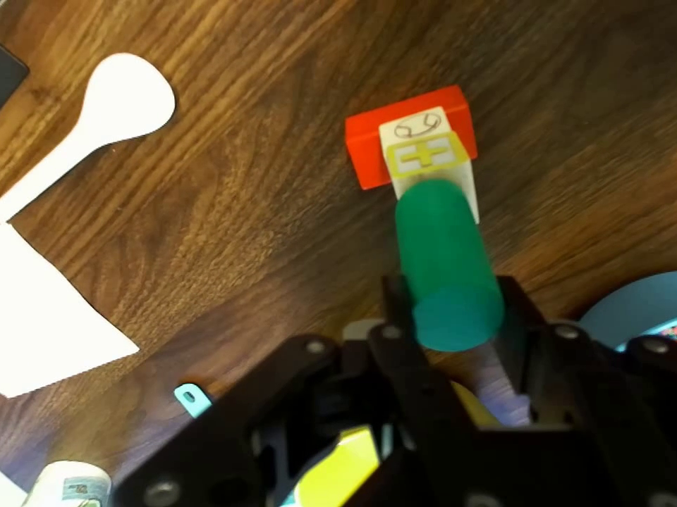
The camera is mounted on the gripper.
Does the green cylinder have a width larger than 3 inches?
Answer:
No
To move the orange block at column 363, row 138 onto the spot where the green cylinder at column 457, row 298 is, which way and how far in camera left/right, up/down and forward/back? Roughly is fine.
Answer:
Right 1 inch, down 3 inches and back 4 inches
